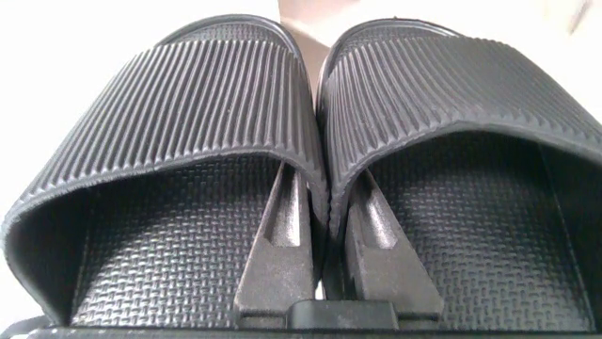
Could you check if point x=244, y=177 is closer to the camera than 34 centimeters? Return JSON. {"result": true}
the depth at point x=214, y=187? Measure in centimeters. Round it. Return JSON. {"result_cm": 14}
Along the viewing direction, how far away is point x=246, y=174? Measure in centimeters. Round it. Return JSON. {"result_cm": 14}
